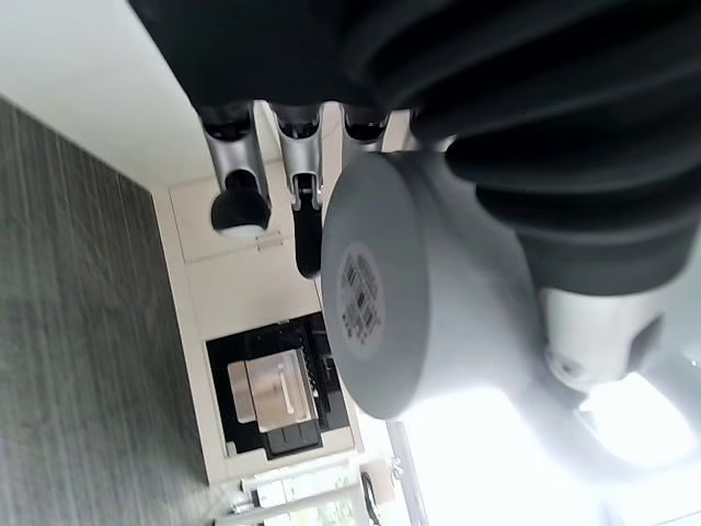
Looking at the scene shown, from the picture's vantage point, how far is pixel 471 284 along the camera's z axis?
0.081 metres

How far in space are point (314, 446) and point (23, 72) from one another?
162.1 centimetres

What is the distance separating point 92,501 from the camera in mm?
1055

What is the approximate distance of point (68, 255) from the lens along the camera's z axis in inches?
45.58

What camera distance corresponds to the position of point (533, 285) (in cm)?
7.8

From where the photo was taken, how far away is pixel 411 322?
3.31 inches

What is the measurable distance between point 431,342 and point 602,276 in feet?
0.117

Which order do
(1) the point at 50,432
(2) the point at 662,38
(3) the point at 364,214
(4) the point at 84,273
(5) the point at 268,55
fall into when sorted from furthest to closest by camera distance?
(4) the point at 84,273 → (1) the point at 50,432 → (3) the point at 364,214 → (5) the point at 268,55 → (2) the point at 662,38

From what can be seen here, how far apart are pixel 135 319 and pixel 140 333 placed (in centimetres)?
6.5

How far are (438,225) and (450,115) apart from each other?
0.088 ft

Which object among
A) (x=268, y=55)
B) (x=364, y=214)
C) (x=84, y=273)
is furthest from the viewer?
(x=84, y=273)

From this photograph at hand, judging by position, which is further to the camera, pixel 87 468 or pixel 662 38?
pixel 87 468

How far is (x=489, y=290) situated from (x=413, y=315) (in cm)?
1.9

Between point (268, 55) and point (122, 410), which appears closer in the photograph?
point (268, 55)

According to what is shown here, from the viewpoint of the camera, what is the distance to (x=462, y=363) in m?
0.082

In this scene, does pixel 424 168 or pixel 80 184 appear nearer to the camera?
pixel 424 168

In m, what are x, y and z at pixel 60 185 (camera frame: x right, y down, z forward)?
(-1.038, -0.336, 1.190)

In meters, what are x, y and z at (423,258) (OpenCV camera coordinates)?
(0.015, -0.006, 0.080)

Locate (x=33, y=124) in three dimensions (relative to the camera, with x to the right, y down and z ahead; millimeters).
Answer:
(-1074, -521, 1119)

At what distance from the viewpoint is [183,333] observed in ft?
5.712

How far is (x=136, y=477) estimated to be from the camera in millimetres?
1260

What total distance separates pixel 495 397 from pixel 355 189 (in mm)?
70

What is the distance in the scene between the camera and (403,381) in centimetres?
8.8
